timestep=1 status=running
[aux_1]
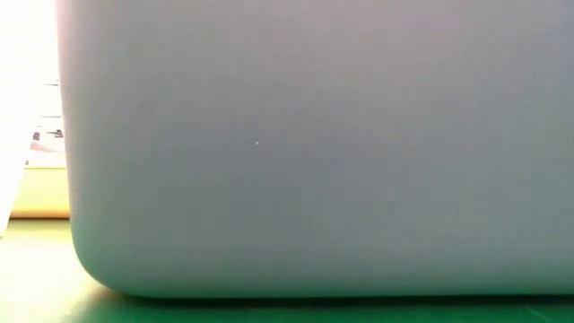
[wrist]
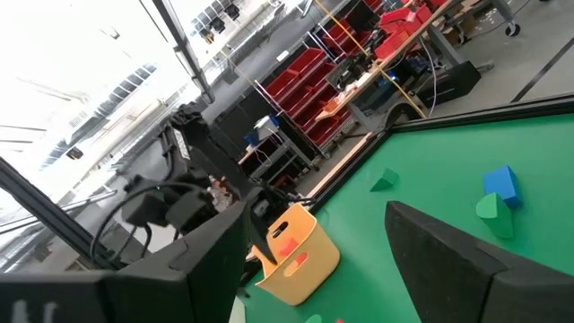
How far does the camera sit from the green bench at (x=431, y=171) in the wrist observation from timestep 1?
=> 18.9 inches
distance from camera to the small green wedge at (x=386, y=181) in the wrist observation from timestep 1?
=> 21.3 inches
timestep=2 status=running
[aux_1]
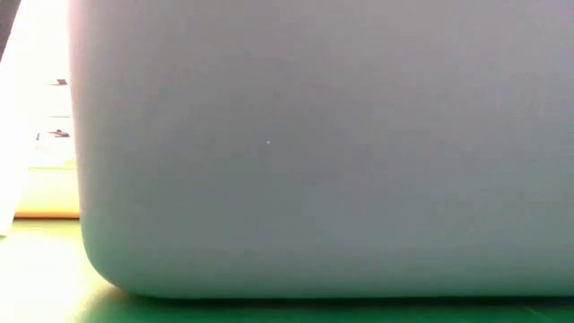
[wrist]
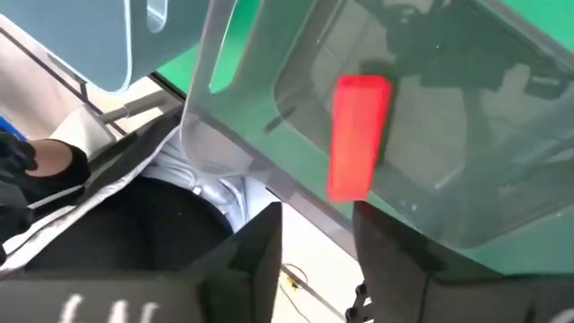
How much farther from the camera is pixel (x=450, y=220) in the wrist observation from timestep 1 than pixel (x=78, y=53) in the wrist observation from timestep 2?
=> 6.1 inches
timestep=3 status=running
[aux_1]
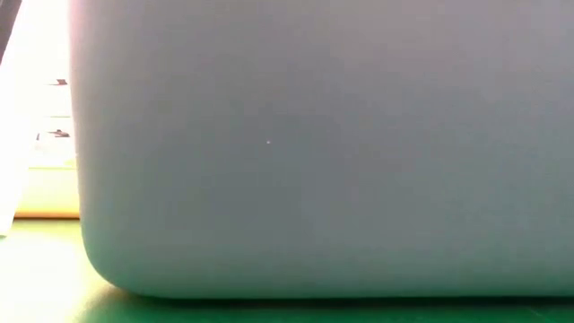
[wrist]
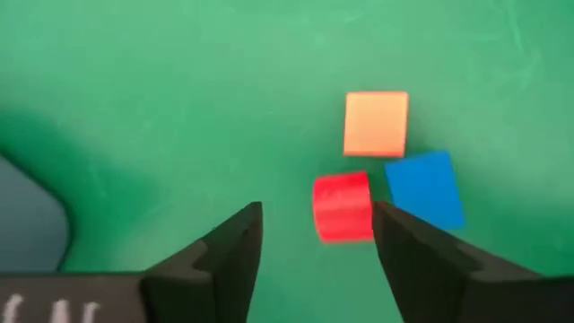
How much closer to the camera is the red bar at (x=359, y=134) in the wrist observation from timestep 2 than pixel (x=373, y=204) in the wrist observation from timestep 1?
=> 13.6 inches
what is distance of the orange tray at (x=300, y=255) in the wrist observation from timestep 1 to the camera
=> 19.0 inches
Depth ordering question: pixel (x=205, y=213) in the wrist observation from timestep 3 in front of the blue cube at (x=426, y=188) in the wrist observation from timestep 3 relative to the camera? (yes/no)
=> no
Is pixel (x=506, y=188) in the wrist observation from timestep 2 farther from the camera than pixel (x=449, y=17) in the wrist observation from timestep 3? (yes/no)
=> yes
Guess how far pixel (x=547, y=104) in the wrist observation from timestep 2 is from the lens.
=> 5.7 inches
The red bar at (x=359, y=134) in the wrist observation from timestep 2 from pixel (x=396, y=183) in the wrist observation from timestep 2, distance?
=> 2.2 inches
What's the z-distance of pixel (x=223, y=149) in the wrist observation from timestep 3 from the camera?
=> 7.4 inches
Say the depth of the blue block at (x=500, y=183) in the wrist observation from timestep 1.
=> 12.9 inches
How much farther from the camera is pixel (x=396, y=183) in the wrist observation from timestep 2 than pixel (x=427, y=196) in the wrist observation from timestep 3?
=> 3.4 inches
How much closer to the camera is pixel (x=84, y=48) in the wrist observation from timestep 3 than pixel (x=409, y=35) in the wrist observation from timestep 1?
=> 90.7 inches
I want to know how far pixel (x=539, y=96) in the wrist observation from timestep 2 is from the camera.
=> 5.7 inches
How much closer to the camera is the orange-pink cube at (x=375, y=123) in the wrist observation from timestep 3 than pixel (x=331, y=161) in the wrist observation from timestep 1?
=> 141.8 inches
